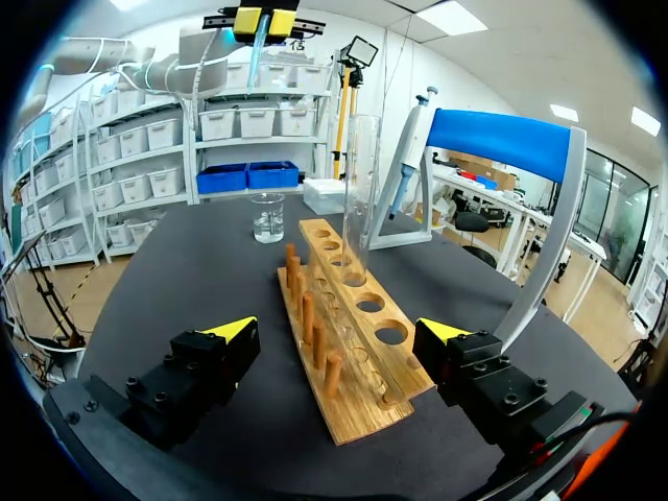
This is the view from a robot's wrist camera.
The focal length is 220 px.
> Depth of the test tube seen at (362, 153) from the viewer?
Roughly 132 mm
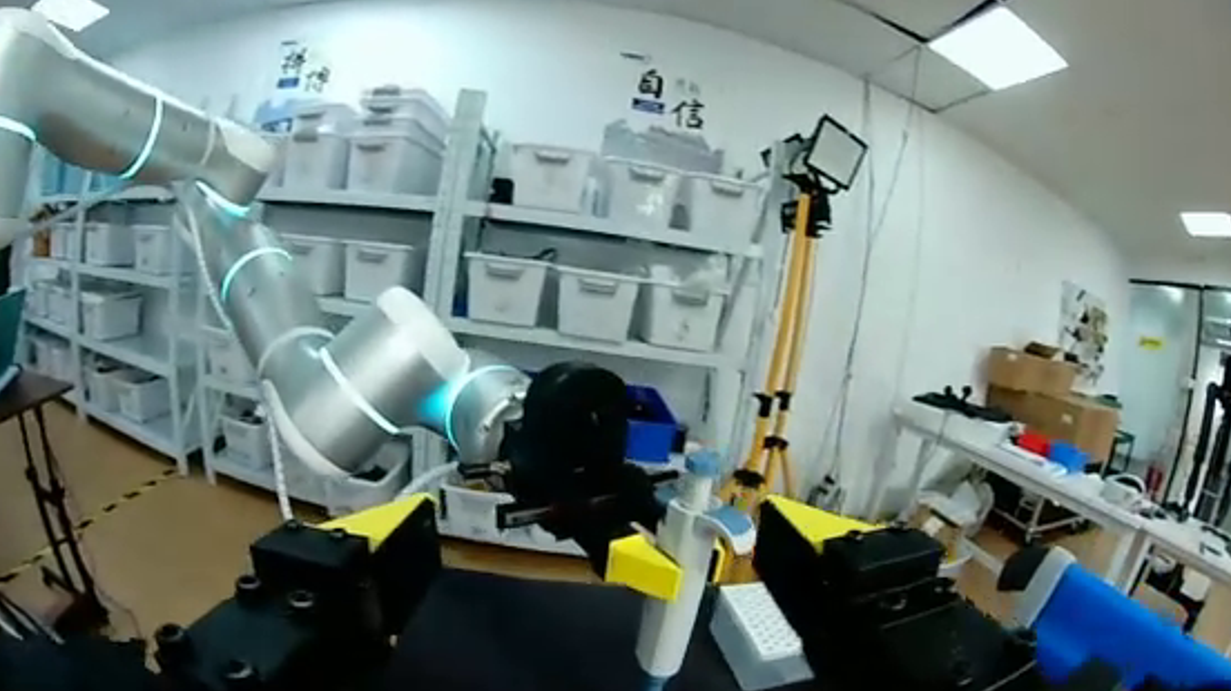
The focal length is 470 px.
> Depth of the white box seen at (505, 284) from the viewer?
Roughly 1573 mm
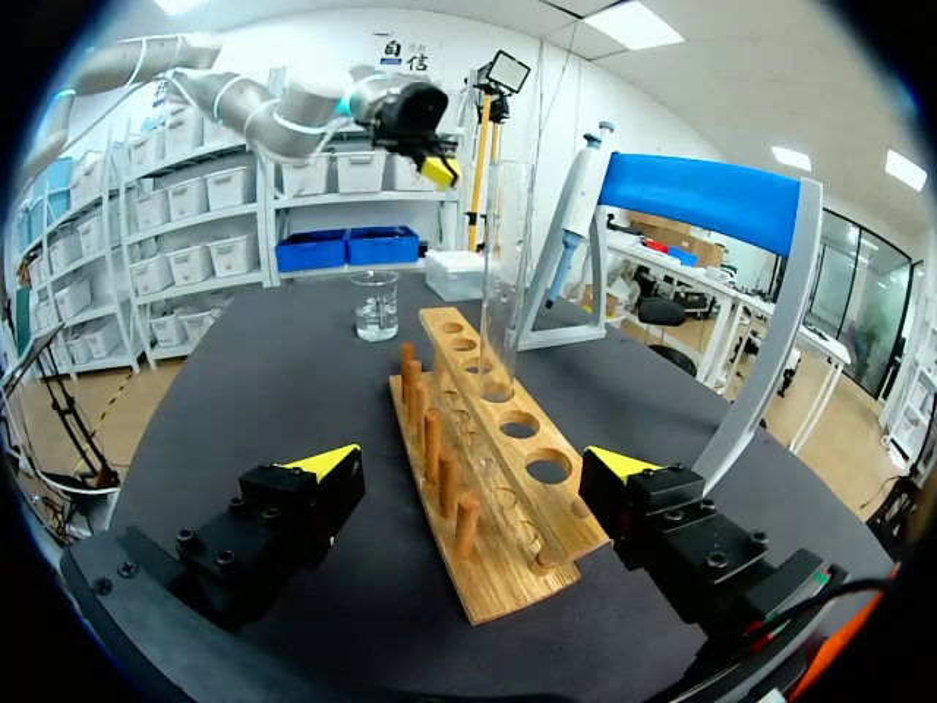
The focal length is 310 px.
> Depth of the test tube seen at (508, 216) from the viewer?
Roughly 131 mm
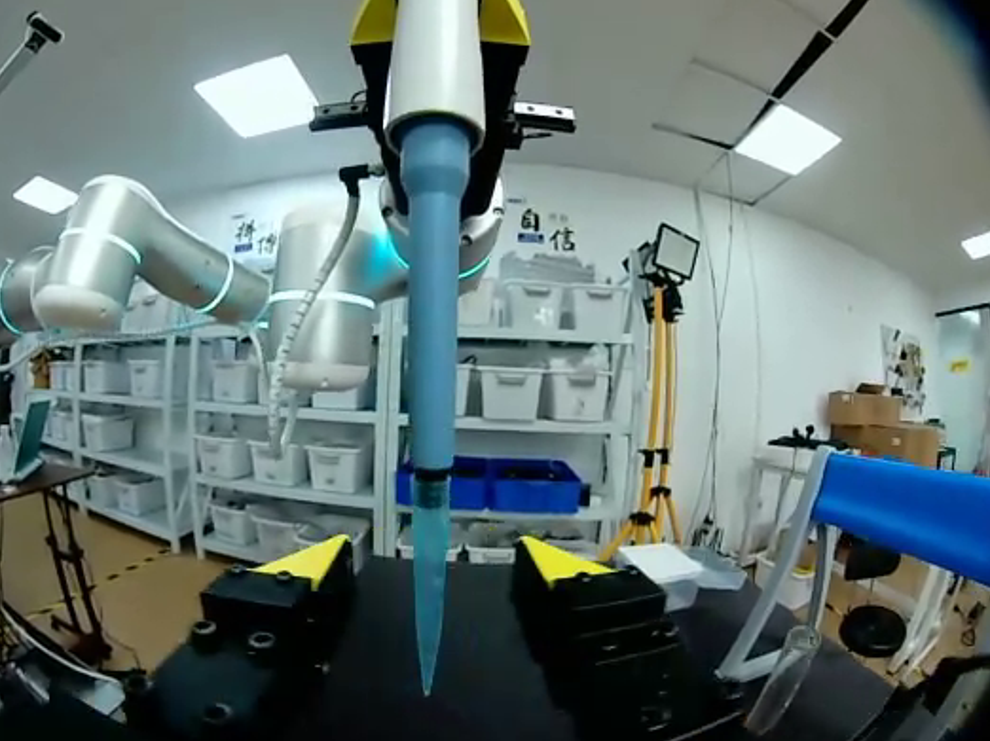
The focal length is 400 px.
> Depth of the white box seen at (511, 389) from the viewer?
Roughly 1716 mm
